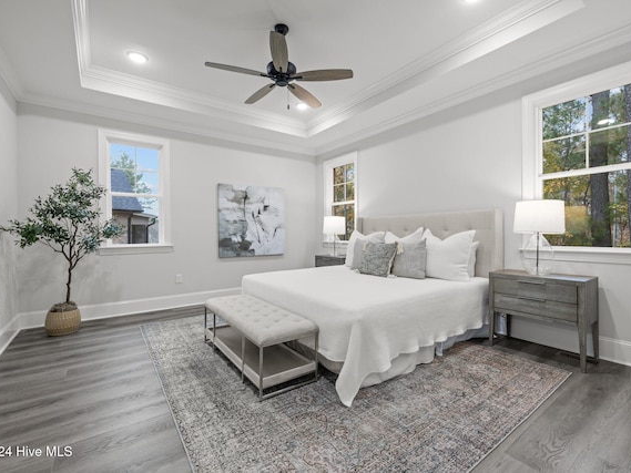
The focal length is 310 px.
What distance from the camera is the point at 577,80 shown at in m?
2.70

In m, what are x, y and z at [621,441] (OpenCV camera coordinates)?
(1.59, 1.06, 1.57)

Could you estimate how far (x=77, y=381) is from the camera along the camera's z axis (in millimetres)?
2356

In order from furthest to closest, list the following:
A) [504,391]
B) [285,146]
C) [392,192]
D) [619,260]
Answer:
[285,146] → [392,192] → [619,260] → [504,391]

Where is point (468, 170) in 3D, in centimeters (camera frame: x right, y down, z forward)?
(176, -76, 355)

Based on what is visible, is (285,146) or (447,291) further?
(285,146)

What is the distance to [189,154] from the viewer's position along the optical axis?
471cm

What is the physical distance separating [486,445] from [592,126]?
282 centimetres

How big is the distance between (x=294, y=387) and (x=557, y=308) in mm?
2165

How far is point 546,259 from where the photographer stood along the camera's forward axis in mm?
2903

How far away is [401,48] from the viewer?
9.89ft

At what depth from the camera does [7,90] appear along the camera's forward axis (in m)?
3.29

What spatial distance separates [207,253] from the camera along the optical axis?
4.88 m

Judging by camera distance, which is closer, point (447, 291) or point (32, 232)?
point (447, 291)

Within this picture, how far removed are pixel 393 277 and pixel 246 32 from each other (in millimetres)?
2708

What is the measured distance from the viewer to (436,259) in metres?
3.18

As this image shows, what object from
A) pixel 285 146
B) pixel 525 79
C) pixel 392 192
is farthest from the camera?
pixel 285 146

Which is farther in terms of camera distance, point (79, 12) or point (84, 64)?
point (84, 64)

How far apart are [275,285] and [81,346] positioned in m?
1.97

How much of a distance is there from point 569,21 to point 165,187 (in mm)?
4696

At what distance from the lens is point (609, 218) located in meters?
2.59

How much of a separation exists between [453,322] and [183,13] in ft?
11.3

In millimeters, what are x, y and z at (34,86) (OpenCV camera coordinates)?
(-3036, -1626, 3521)
